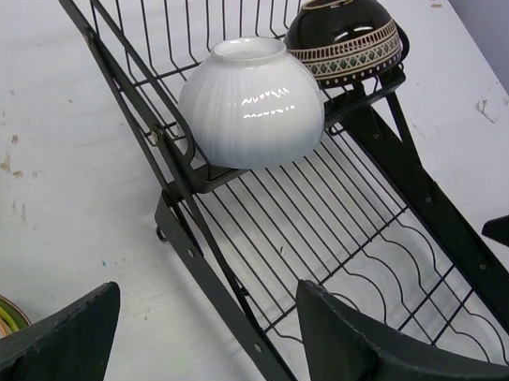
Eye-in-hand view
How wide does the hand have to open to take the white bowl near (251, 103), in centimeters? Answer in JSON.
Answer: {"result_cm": 10.0}
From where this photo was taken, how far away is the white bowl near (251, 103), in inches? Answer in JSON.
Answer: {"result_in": 9.8}
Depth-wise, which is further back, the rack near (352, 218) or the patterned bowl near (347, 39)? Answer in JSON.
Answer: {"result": "rack"}
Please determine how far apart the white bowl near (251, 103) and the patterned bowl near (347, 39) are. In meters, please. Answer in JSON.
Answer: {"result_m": 0.125}
